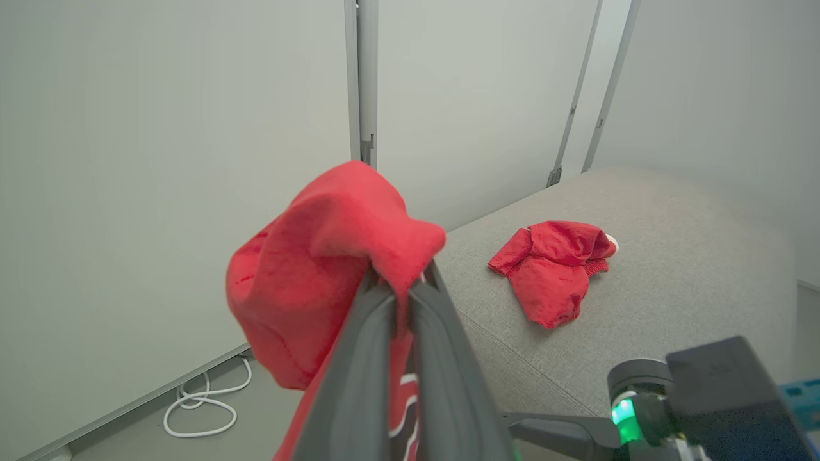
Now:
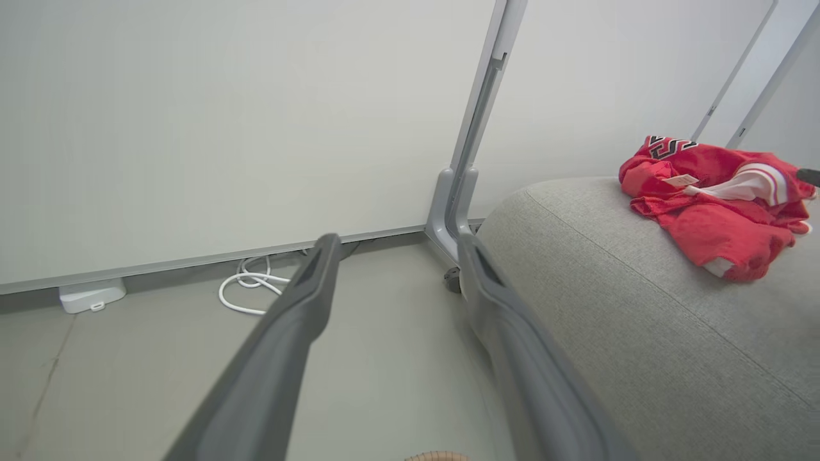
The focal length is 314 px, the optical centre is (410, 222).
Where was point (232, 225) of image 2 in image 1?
[157, 361]
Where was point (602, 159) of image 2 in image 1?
[493, 179]
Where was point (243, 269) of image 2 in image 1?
[183, 392]
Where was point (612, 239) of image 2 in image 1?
[472, 305]
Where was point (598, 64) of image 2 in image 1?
[459, 113]
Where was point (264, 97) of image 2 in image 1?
[152, 249]
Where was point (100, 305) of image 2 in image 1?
out of view
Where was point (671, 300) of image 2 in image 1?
[514, 355]
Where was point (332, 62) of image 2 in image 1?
[209, 198]
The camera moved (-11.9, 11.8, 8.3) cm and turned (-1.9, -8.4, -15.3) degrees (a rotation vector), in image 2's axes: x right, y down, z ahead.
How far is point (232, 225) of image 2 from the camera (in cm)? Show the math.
Same point in image 1: (157, 361)
Lens distortion: too large to triangulate
Depth by eye: about 57.7 cm
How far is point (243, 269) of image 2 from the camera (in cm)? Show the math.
Same point in image 1: (183, 392)
Lens distortion: too large to triangulate
Depth by eye: about 66.0 cm
